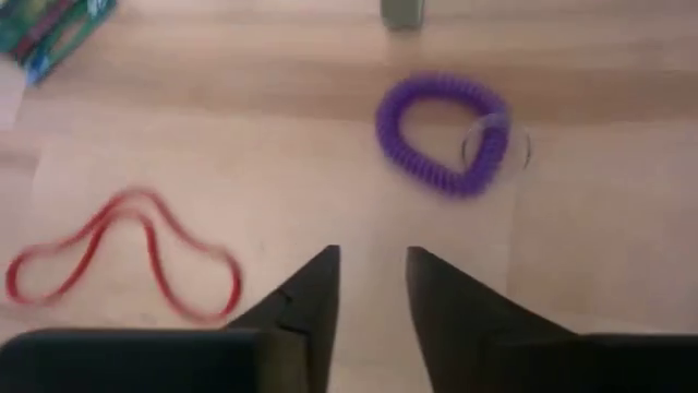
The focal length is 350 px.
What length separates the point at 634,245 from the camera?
123mm

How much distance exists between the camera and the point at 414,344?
0.441 ft

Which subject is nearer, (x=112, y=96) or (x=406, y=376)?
(x=406, y=376)

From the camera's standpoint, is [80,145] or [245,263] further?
[80,145]

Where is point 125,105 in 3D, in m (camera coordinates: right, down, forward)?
(-0.117, -0.050, 0.186)

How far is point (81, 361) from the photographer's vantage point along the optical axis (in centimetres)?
3.4

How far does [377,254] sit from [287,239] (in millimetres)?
40

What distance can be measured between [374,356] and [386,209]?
5.8 centimetres

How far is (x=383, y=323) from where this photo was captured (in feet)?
0.454

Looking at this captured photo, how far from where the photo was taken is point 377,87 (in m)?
0.154

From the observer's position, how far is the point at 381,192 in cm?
14.7

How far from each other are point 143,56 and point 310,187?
0.402 ft

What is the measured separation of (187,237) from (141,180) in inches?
1.60

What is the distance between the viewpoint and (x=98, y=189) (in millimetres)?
181

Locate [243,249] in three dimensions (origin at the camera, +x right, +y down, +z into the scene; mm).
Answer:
(-45, 22, 157)

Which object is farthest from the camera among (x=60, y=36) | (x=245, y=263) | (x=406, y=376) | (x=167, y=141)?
(x=60, y=36)

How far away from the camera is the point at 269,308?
2.60 inches

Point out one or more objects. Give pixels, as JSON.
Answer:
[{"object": "purple coil band", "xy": [443, 147]}, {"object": "red rubber band", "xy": [154, 258]}]
